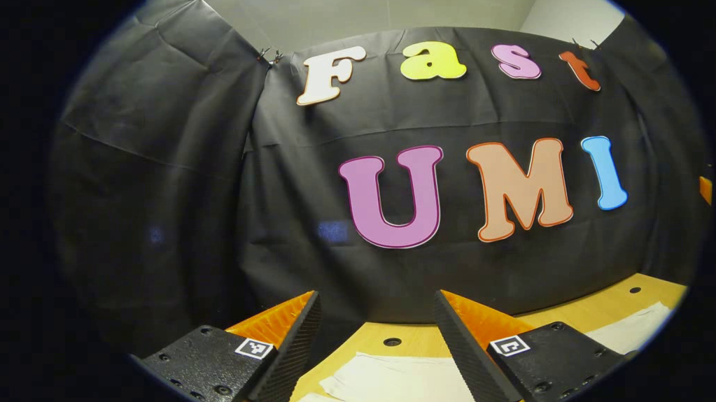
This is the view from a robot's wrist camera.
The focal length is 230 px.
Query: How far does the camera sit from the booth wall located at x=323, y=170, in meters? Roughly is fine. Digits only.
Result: 0.69
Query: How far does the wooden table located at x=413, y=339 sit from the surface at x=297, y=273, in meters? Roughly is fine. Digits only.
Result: 0.44
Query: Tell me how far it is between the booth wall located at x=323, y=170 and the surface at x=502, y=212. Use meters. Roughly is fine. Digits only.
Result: 0.55
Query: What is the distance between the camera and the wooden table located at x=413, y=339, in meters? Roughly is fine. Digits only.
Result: 0.52
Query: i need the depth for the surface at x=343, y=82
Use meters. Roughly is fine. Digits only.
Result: 0.72
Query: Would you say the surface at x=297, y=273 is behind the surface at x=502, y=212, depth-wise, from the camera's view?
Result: yep
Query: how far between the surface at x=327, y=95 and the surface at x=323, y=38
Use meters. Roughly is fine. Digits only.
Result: 0.52
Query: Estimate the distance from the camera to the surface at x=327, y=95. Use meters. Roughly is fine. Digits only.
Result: 0.73
